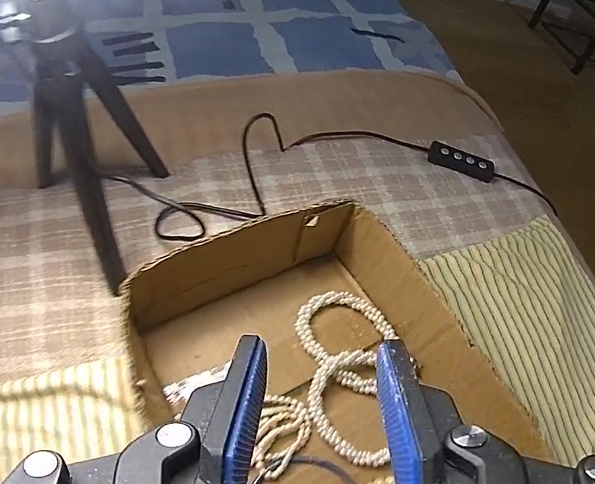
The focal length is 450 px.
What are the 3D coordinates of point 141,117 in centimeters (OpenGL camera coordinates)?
(-14.7, 11.6, -39.0)

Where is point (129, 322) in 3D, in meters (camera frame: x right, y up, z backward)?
(-0.092, -0.044, -0.231)

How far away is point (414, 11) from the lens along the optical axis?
140.8 cm

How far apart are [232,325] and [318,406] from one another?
7.6 centimetres

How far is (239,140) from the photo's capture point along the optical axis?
39.3cm

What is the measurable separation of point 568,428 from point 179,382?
0.292 meters

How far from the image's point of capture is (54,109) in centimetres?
21.7

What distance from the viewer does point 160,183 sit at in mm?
355

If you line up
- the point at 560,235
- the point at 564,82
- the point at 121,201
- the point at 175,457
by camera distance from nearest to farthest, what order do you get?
the point at 175,457 → the point at 121,201 → the point at 560,235 → the point at 564,82

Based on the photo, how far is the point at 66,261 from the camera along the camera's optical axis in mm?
299

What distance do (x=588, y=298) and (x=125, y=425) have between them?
39.5 cm

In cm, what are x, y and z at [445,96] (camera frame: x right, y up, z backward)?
(17.8, 17.7, -50.2)

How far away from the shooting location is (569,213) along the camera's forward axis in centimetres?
96.2

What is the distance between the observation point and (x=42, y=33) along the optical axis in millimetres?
186

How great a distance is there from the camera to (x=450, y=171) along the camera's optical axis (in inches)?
16.60

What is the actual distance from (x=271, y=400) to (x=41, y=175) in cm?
25.1

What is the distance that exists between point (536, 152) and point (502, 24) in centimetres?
80.2

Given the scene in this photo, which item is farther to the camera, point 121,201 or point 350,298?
point 121,201

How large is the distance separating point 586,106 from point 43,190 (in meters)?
1.633

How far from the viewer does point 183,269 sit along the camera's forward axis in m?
0.255

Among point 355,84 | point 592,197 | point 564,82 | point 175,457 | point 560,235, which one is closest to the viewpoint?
point 175,457

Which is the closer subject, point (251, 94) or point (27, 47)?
point (27, 47)
